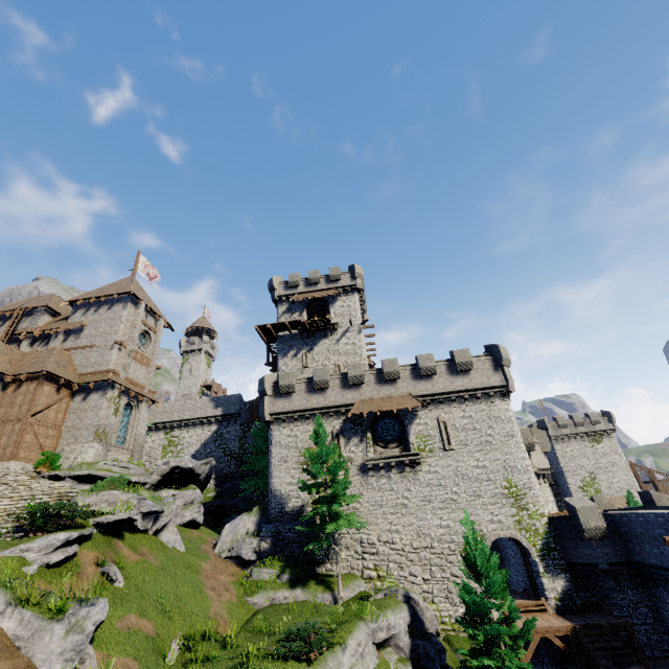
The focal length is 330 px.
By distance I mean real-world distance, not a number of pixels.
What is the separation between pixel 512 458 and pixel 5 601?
1073 inches

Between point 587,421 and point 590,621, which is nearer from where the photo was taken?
point 590,621

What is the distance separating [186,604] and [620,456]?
2469 inches

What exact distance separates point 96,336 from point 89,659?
88.8 ft

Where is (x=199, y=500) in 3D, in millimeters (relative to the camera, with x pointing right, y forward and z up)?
(-11736, 29000, -14364)

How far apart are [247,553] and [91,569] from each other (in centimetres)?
1080

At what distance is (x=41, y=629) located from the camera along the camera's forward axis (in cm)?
976

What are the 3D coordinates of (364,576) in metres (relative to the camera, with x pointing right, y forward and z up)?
(1.93, 21.72, -15.71)

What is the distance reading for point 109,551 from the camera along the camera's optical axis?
15.6 m

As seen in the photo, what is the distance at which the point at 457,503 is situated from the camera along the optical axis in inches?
936

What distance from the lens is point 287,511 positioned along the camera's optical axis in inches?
981

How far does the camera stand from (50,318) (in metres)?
33.7

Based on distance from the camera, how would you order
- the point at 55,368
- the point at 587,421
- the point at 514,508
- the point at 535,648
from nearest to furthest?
the point at 535,648 → the point at 514,508 → the point at 55,368 → the point at 587,421

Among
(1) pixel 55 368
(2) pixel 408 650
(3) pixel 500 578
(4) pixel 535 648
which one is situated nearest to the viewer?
(3) pixel 500 578

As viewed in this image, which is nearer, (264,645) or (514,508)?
(264,645)

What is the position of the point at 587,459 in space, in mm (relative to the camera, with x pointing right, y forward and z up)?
(39454, 52062, -19442)

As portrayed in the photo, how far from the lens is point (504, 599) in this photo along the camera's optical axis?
51.0 feet

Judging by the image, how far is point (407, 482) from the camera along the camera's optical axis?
81.4ft

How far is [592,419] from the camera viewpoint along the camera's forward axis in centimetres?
5369

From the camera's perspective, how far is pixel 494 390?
26.8 m

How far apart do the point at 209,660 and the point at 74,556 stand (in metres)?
6.88

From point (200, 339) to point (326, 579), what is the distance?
6460 centimetres

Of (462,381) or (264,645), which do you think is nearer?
(264,645)
